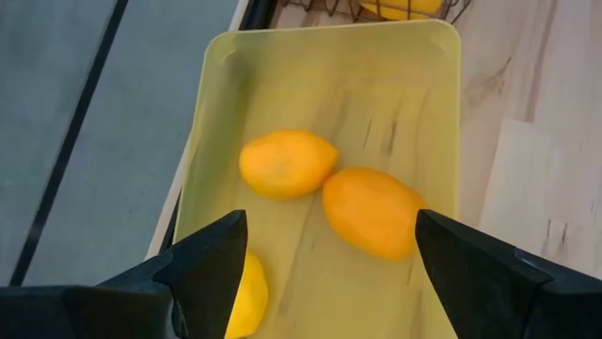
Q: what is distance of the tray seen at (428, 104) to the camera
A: 10.1 inches
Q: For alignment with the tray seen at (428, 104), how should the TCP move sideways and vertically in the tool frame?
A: right: 3.7 inches, then up: 0.9 inches
